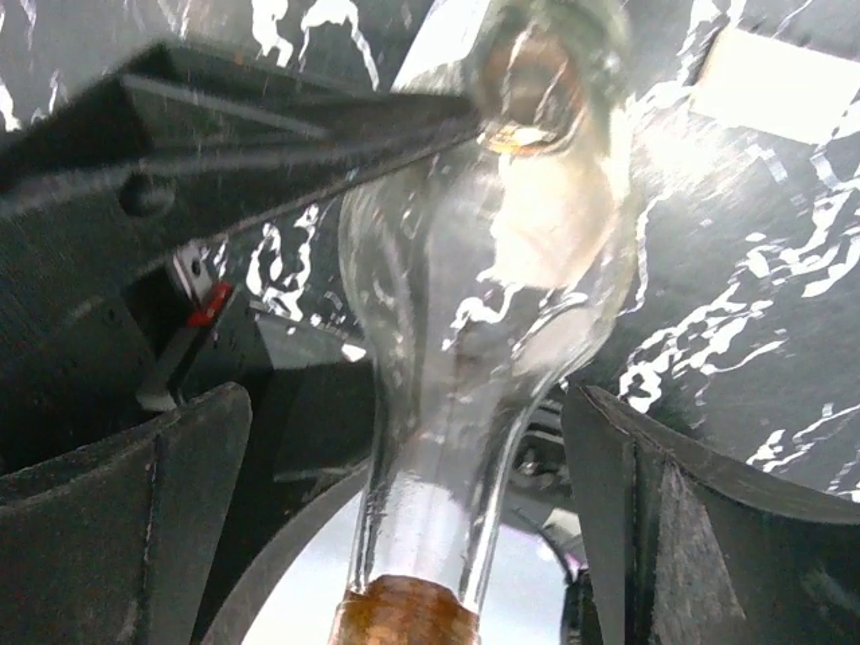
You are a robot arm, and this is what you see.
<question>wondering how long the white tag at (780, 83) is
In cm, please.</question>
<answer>It's about 6.3 cm long.</answer>
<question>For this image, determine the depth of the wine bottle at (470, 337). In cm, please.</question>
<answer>It's roughly 12.9 cm from the lens.</answer>
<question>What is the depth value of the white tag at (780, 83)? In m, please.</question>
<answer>The white tag at (780, 83) sits about 0.245 m away.</answer>
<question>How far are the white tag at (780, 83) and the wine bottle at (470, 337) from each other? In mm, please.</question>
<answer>Roughly 209 mm in a straight line.</answer>
